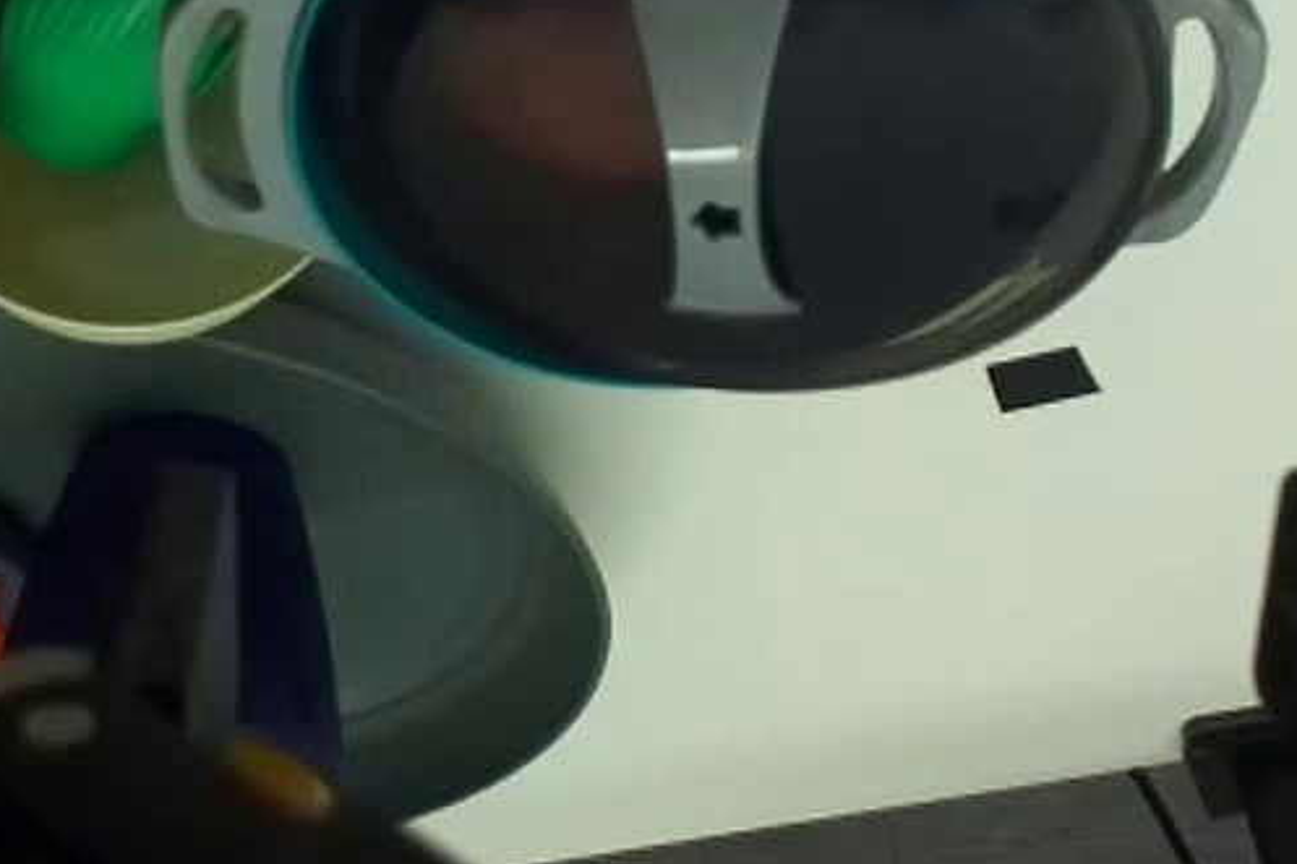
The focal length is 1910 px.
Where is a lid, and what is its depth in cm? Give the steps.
Location: (737, 92)
Edges: (301, 84), (1165, 84)
Size in pixels = 1165 - 301 = 864 px
Physical size ≈ 11.2 cm
Depth = focal length · physical size / size in pixels = 1910 · 11.2 / 864 = 24.8 cm
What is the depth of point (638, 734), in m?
0.555
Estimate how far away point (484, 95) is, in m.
0.257
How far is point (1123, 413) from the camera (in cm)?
44.0
